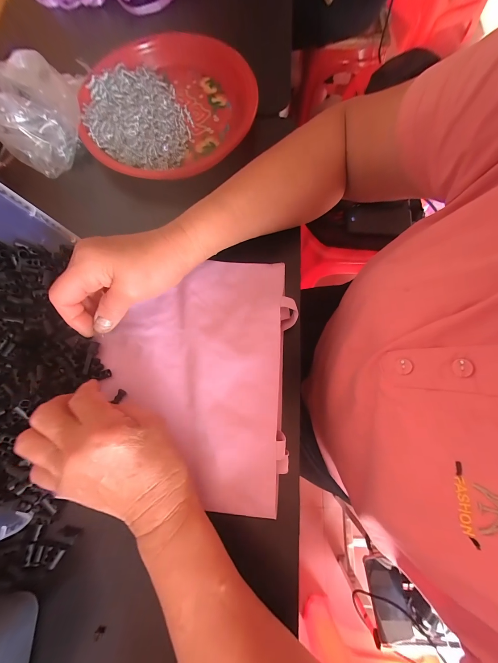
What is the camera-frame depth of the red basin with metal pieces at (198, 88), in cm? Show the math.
Opposite edges: (78, 104), (258, 104)
True size parallel to the image plane ≈ 24.0 cm
Apparent size = 258 - 78 = 180 px
Focal length ≈ 250 px
Depth = focal length × true size / apparent size = 250 × 24.0 / 180 = 33.3 cm
